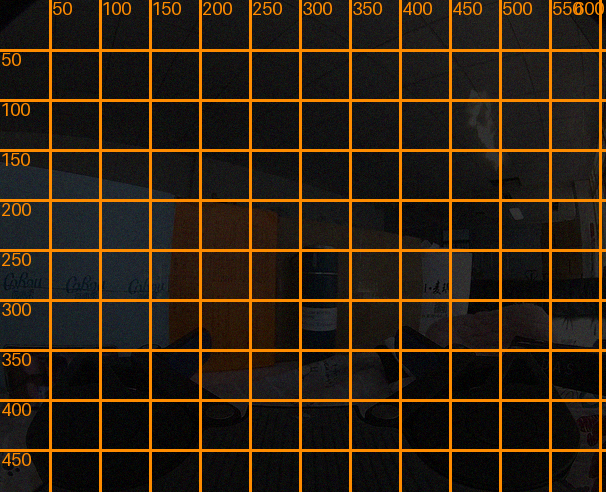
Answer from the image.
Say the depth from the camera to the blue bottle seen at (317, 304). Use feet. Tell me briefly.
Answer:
Roughly 1.6 ft.
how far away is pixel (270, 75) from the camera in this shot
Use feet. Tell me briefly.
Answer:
7.1 ft or so.
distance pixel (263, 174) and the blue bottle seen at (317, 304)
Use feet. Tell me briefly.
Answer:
approx 14.7 ft
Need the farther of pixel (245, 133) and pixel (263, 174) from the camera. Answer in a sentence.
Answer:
Pixel (263, 174) is the farther one.
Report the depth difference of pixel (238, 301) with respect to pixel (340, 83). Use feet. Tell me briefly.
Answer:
Close to -5.8 ft.
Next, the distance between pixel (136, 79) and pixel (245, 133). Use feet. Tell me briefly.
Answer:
5.3 ft or so.
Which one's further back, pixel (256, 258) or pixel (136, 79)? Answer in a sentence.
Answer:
Pixel (136, 79) is farther.
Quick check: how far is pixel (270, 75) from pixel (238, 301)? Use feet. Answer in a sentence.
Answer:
It's about 8.0 ft.
